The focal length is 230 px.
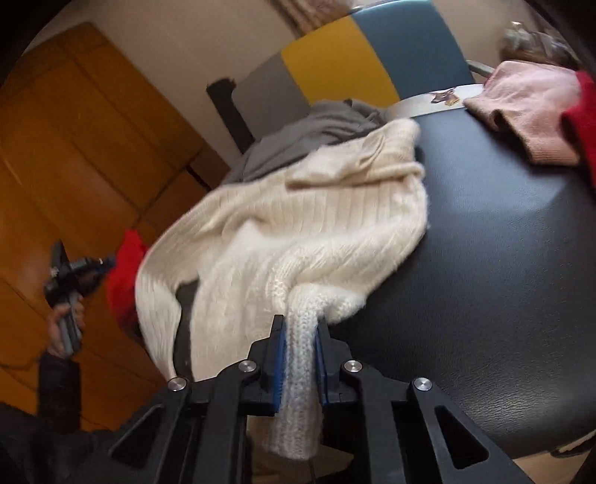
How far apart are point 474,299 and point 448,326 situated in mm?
37

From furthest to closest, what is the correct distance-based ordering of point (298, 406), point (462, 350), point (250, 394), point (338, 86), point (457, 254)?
point (338, 86)
point (457, 254)
point (462, 350)
point (298, 406)
point (250, 394)

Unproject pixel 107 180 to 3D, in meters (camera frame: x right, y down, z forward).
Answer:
(-0.986, -0.426, 0.841)

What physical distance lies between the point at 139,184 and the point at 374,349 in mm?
1328

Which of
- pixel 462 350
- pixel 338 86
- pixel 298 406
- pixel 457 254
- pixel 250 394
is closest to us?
pixel 250 394

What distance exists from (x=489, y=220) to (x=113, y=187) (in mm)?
1403

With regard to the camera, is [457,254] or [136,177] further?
[136,177]

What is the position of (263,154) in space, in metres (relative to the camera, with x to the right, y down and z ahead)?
(-0.137, -0.452, 0.883)

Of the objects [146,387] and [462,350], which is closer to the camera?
[462,350]

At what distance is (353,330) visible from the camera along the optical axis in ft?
0.705

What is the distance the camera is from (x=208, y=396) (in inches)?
2.69

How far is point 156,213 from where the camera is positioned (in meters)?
1.075

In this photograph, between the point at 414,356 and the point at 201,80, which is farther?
the point at 201,80

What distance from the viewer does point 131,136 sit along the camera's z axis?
3.068ft

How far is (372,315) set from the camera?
0.214m

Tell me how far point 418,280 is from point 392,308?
40 mm

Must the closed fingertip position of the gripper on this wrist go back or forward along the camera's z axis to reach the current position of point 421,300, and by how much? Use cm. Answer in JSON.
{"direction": "forward", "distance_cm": 6.7}

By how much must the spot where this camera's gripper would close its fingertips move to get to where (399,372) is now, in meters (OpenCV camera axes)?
(0.087, 0.058, 0.038)

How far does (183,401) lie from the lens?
2.37 inches

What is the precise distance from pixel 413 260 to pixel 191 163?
4.747 ft

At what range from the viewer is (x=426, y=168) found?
0.297m

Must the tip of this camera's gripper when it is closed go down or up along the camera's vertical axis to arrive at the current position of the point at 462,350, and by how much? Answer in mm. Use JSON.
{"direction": "down", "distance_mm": 38}

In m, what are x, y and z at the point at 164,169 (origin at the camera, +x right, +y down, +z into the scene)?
(-0.773, -0.546, 1.117)

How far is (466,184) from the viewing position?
0.237 m

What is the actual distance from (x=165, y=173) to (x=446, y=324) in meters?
1.431

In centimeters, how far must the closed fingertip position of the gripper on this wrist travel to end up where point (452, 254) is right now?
18.4

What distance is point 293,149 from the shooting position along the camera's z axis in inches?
30.76
